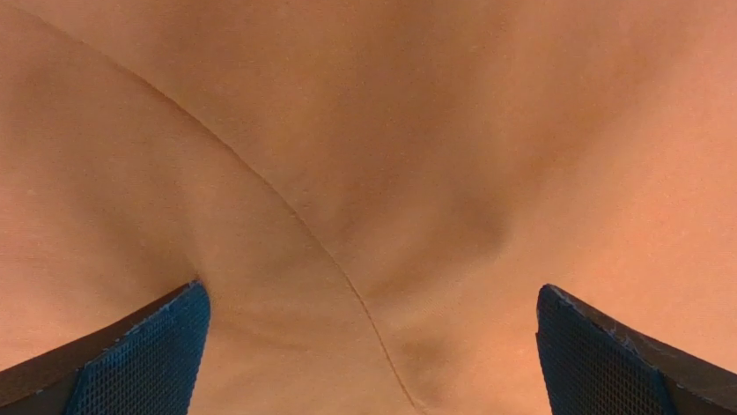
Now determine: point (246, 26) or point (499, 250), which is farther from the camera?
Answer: Point (499, 250)
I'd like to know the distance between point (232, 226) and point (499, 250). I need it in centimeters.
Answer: Approx. 7.9 centimetres
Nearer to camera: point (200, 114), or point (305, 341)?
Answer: Point (200, 114)
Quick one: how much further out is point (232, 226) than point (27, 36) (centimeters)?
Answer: Approx. 3.1 centimetres
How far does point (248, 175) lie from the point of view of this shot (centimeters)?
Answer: Approx. 14.1 centimetres
